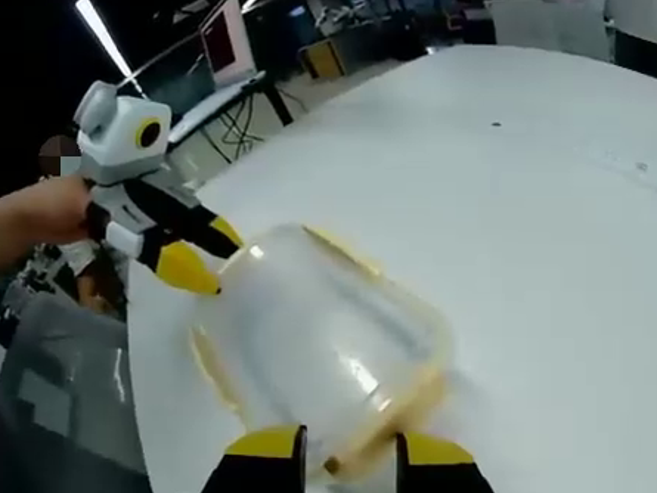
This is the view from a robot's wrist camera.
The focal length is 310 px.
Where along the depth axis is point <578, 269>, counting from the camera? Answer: The camera is 7.2 inches from point <578, 269>.
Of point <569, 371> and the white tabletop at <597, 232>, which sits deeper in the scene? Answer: I think the white tabletop at <597, 232>.
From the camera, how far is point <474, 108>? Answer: I'd estimate 17.1 inches.
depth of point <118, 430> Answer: Estimated at 11.0 inches.
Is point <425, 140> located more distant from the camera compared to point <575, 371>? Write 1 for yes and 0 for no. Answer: 1
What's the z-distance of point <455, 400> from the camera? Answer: Maybe 6.4 inches.
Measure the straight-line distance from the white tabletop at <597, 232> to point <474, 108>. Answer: Just about 12.5 inches.
